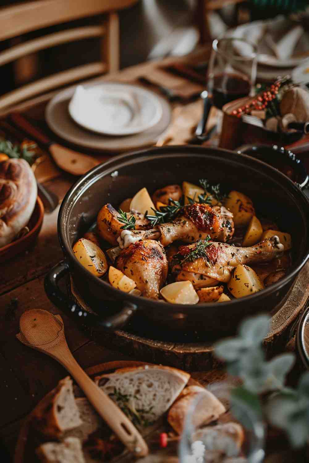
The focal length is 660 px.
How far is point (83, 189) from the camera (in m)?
0.953
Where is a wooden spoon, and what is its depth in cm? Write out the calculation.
Position in the image: (58, 349)
Endpoints: (26, 311), (145, 454)
Size in pixels = √((145 − 26)² + (454 − 311)²) = 186 px
Real size ≈ 24.5 cm
Depth = focal length × real size ÷ size in pixels = 660 × 24.5 ÷ 186 = 86.9 cm
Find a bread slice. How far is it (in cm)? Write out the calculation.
Position in the image: (143, 390)
Endpoints: (105, 392), (182, 389)
Size in pixels = √((182 − 105)² + (392 − 389)²) = 77 px
Real size ≈ 9.6 cm
Depth = focal length × real size ÷ size in pixels = 660 × 9.6 ÷ 77 = 82.3 cm
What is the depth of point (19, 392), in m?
0.859
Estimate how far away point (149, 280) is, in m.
0.874
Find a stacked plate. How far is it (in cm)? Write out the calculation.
Position in the image: (109, 116)
Endpoints: (46, 114), (170, 119)
Size in pixels = √((170 − 46)² + (119 − 114)²) = 124 px
Real size ≈ 23.3 cm
Depth = focal length × real size ÷ size in pixels = 660 × 23.3 ÷ 124 = 124.0 cm
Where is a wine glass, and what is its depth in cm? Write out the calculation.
Position in the image: (231, 71)
Endpoints: (221, 109), (239, 38)
Size in pixels = √((239 − 221)² + (109 − 38)²) = 73 px
Real size ≈ 13.5 cm
Depth = focal length × real size ÷ size in pixels = 660 × 13.5 ÷ 73 = 122.1 cm
